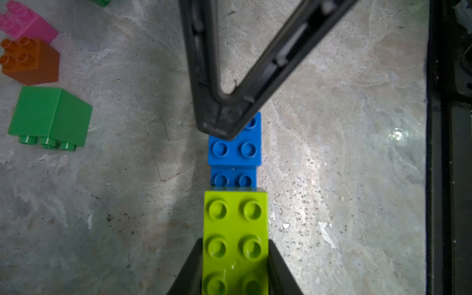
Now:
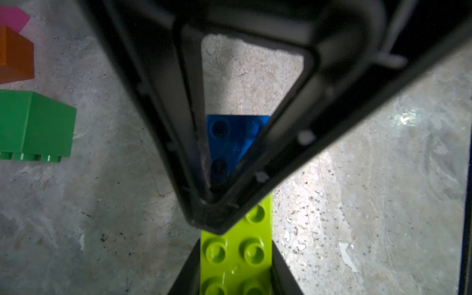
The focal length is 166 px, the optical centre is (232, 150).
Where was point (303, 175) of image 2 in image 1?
[286, 164]
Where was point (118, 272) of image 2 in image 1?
[121, 249]
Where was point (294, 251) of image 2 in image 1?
[280, 230]
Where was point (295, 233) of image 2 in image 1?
[280, 213]
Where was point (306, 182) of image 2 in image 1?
[289, 169]
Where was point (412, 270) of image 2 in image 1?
[384, 247]
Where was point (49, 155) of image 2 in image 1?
[67, 143]
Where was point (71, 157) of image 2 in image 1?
[85, 147]
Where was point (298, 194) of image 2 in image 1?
[282, 180]
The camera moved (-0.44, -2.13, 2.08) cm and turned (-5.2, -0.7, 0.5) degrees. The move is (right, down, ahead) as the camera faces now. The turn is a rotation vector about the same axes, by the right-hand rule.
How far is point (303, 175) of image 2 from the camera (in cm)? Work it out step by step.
Same point in image 1: (286, 164)
Lens distortion: small
Without the rotation = (286, 164) rotated by (5.2, 0.7, -0.5) degrees = (288, 148)
Disparity in y = 148 - 175 = -27 px
Pixels from centre = 148 - 150 = -2 px
Depth = (focal length * move down - pixels from centre * move ahead) / disparity = (166 * (-2.13) - (-2) * 2.08) / (-27) = (-353.58 - (-4.16)) / (-27) = -349.42 / (-27) = 12.9 cm
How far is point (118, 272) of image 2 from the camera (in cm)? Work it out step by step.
Same point in image 1: (121, 249)
Lens distortion: small, but non-square pixels can throw off triangulation
Depth by eye: about 12.6 cm
